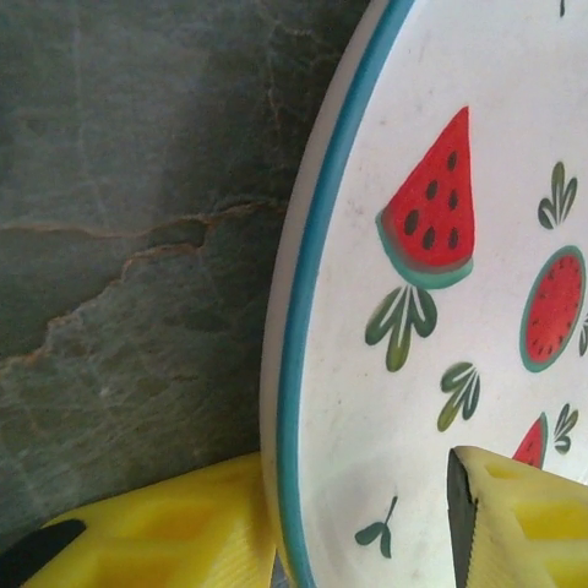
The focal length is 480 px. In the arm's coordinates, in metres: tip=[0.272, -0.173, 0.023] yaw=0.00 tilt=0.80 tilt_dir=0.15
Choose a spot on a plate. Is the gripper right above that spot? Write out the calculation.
Plate: at (499, 211)
Going straight down, the gripper lands at: (351, 465)
Offset right in the image ≈ 0.050 m
Offset up in the image ≈ 0.044 m
Image right, in the arm's axes = (cos(yaw), sin(yaw)) = (cos(0.00), sin(0.00)) = (1.000, 0.000)
Image up, in the arm's axes = (-sin(yaw), cos(yaw)) = (0.000, 1.000)
Move = offset right · image right + offset up · image up = 0.050 · (1.000, 0.000) + 0.044 · (0.000, 1.000) = (0.050, 0.044) m
Goal = tip + move = (0.272, -0.173) + (0.050, 0.044) = (0.322, -0.129) m
Length of the move = √(0.050² + 0.044²) = 0.067 m
Lined up (within 0.02 m)? 0.067 ≥ 0.02, so no
